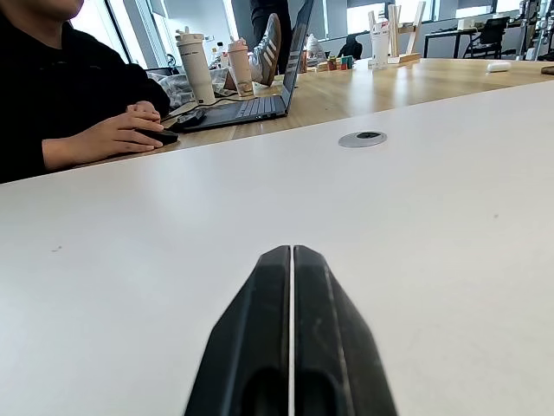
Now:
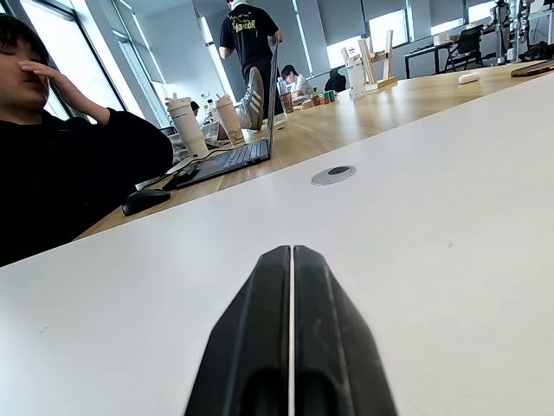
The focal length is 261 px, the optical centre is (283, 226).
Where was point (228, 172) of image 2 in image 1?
[241, 123]
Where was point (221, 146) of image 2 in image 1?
[227, 95]
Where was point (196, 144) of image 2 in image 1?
[203, 88]
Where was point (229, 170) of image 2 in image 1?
[242, 121]
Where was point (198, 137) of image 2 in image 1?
[206, 81]
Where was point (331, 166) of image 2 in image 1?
[360, 131]
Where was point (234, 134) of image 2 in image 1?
[243, 85]
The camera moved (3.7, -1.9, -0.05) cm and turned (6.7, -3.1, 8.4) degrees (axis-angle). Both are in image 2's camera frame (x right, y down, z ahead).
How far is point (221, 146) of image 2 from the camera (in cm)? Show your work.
Same point in image 1: (227, 95)
Lens distortion: small
Without the rotation = (227, 95) rotated by (-6.7, 3.1, -8.4) degrees = (229, 140)
Parallax in x = 229 − 221 = 8 px, too small to triangulate
Depth ≈ 103.7 cm
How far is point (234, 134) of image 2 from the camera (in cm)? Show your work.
Same point in image 1: (243, 85)
Lens distortion: small
Without the rotation = (243, 85) rotated by (-6.7, 3.1, -8.4) degrees = (242, 129)
Parallax in x = 242 − 234 = 8 px, too small to triangulate
Depth ≈ 103.9 cm
